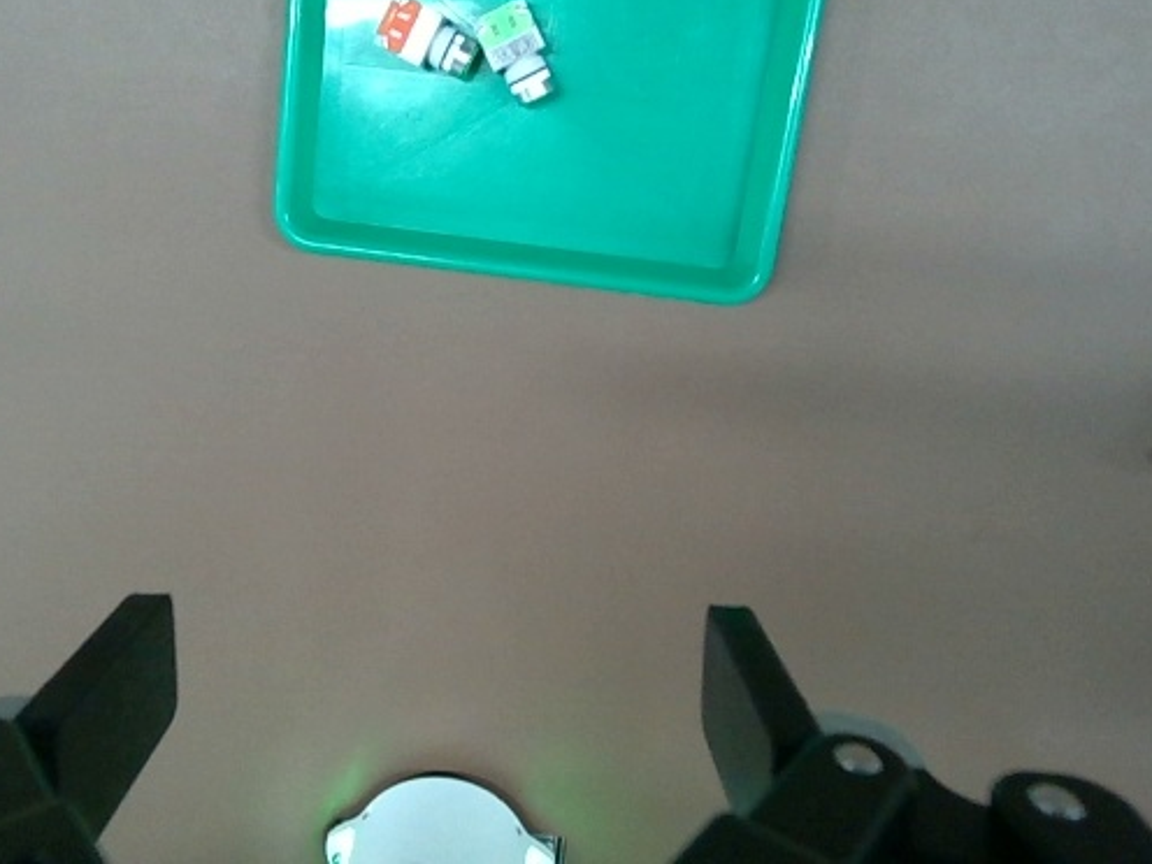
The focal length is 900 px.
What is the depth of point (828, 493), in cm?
66.0
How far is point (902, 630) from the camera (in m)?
0.682
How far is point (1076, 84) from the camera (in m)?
0.590
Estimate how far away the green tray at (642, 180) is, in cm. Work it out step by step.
Physical size ≈ 33.3 cm
Edges: (287, 49), (800, 109)
Apparent size = √((800 - 287)² + (109 - 49)²) = 516 px
Depth = focal length × physical size / apparent size = 900 × 33.3 / 516 = 58.1 cm
